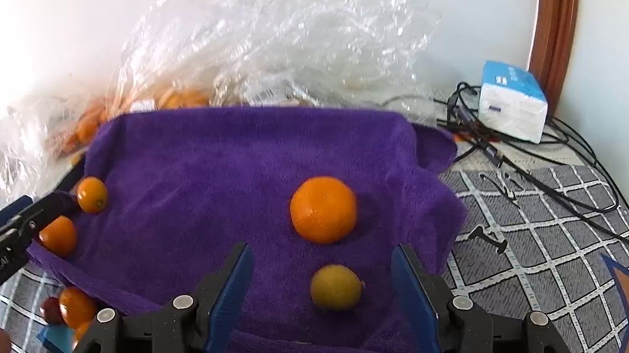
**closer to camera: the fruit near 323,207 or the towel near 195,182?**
It looks like the fruit is nearer.

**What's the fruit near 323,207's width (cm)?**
About 4.1 centimeters, judging by the image.

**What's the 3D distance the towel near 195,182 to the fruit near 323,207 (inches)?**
5.1 inches or so.

